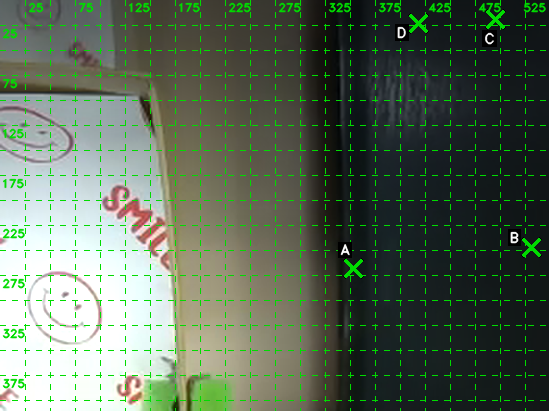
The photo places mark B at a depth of 341 millimeters.
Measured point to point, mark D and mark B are 116 millimeters apart.
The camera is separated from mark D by 309 millimeters.
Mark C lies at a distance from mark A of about 124 millimeters.
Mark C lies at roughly 313 millimeters from the camera.
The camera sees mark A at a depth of 327 millimeters.
